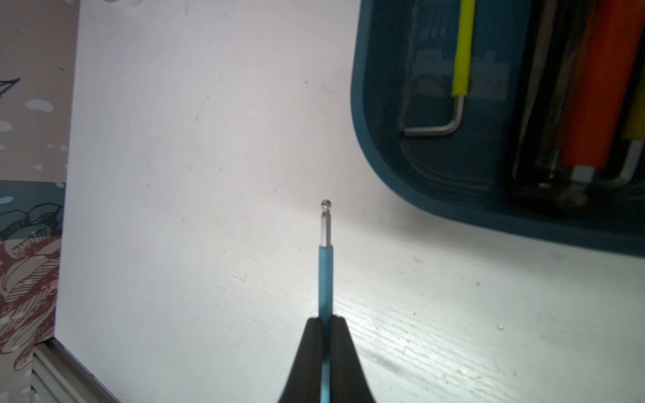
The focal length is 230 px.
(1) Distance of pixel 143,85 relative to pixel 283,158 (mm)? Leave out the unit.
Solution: 208
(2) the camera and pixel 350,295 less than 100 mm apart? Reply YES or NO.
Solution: NO
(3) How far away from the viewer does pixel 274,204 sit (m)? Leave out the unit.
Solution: 0.191
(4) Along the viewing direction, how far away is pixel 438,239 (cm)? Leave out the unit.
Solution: 14.4
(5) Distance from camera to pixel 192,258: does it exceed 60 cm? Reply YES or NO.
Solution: NO
